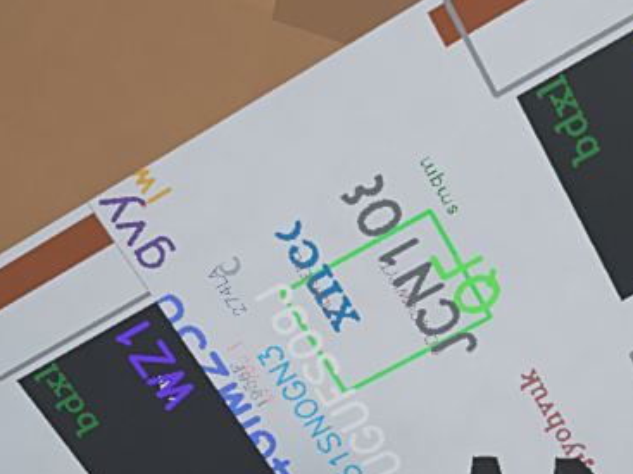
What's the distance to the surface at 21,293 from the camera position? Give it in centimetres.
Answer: 16.1 cm
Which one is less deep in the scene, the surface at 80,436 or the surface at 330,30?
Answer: the surface at 330,30
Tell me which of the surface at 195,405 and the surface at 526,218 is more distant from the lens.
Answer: the surface at 195,405
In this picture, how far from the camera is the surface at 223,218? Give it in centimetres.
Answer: 14.8 cm
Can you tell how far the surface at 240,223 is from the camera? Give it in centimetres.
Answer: 14.8 cm
